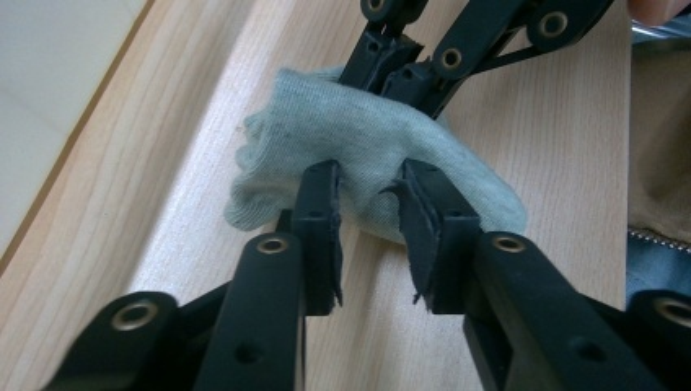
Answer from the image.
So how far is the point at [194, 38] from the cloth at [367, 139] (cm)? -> 11.5 centimeters
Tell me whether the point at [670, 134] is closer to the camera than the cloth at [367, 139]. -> no
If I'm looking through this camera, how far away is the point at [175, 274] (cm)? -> 12.3 centimeters
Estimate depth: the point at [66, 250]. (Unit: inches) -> 4.9 inches
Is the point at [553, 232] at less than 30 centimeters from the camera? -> yes
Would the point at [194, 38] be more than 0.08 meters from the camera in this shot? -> yes
